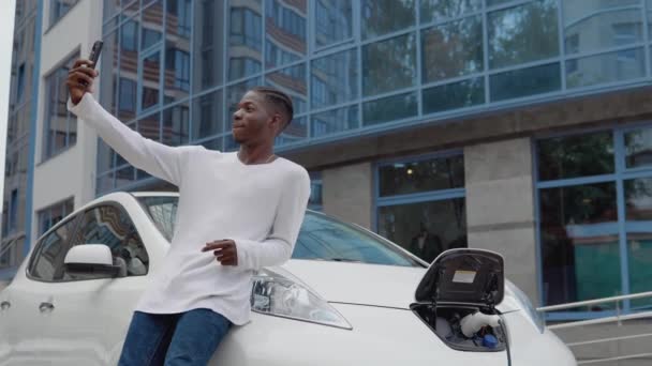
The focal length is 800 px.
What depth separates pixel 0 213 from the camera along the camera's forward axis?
2867 centimetres

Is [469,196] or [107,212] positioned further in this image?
[469,196]

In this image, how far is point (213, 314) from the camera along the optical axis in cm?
262

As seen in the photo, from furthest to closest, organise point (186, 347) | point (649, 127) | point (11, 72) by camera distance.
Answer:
point (11, 72)
point (649, 127)
point (186, 347)

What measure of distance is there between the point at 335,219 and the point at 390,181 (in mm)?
9129

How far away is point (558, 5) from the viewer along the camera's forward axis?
435 inches

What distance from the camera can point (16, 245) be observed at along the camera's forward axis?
2617 centimetres

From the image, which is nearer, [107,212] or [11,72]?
[107,212]

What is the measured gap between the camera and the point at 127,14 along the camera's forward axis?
19797 mm

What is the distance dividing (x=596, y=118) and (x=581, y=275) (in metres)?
2.21

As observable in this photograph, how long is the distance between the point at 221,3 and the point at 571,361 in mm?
13876

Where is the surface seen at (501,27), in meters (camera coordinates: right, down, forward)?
(2.55, -2.27, 11.59)

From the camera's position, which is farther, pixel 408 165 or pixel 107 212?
pixel 408 165

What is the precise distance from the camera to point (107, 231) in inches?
155

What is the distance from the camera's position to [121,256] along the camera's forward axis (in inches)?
142

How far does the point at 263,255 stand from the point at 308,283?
14.8 inches

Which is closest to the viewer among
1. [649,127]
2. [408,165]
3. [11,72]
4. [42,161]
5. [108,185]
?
[649,127]

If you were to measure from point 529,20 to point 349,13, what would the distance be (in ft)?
10.9

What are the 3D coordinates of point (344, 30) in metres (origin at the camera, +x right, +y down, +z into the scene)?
(0.32, -2.58, 13.45)

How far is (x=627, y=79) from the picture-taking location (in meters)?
10.3

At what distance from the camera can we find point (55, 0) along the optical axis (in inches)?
1000

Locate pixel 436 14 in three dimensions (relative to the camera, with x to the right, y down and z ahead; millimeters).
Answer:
(1714, -2609, 12328)

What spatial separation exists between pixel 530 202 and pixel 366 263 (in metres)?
8.28
